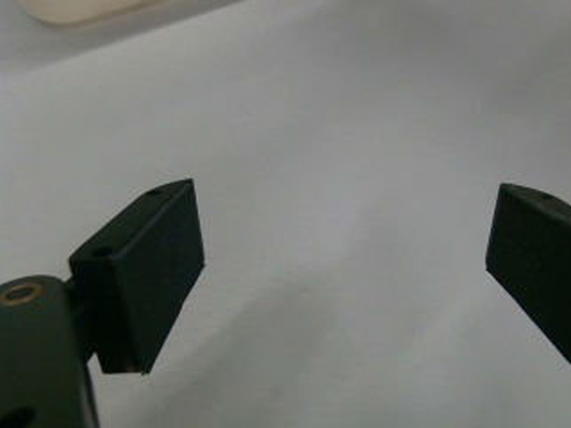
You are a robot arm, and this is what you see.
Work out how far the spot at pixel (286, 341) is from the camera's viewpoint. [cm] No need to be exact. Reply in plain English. The spot at pixel (286, 341) appears at a camera distance of 14 cm.
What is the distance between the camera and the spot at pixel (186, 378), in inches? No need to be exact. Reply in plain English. The spot at pixel (186, 378) has a depth from the camera of 5 in.
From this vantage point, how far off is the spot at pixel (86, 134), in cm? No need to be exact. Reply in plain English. The spot at pixel (86, 134) appears at a camera distance of 18 cm.
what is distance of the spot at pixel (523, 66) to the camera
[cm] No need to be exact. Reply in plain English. The spot at pixel (523, 66) appears at a camera distance of 23 cm.
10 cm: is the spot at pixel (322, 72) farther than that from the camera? Yep
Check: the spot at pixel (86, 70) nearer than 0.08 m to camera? Nope
